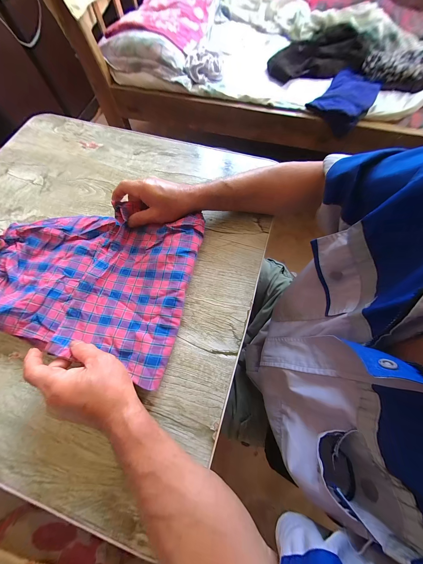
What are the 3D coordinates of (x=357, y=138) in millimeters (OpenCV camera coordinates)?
(592, -583, 761)

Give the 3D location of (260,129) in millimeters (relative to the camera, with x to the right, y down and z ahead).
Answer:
(216, -673, 829)

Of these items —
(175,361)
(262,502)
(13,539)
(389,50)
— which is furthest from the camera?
(389,50)

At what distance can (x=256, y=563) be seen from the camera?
0.18 metres

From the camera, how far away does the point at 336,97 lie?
2.335 ft

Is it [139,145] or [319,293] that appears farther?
[139,145]

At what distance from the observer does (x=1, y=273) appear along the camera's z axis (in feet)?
1.02

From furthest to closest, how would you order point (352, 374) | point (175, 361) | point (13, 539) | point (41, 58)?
1. point (41, 58)
2. point (13, 539)
3. point (175, 361)
4. point (352, 374)

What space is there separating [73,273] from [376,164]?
485 mm

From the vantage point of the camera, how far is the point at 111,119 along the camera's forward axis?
942mm

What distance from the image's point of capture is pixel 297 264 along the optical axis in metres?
1.08

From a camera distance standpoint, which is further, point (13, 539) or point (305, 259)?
point (305, 259)

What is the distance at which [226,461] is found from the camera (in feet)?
2.50

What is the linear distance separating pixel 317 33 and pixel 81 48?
1059 mm

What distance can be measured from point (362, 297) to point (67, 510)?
0.46m

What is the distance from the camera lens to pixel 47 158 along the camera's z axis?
17.72 inches

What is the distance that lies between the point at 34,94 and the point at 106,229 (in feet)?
5.69

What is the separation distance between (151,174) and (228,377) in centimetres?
44.5

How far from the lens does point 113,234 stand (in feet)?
1.07

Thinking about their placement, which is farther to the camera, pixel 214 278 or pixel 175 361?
pixel 214 278

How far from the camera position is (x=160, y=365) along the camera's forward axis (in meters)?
0.26

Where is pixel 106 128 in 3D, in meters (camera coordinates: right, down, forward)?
(-0.269, -0.393, 0.481)

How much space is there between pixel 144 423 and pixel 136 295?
0.17m
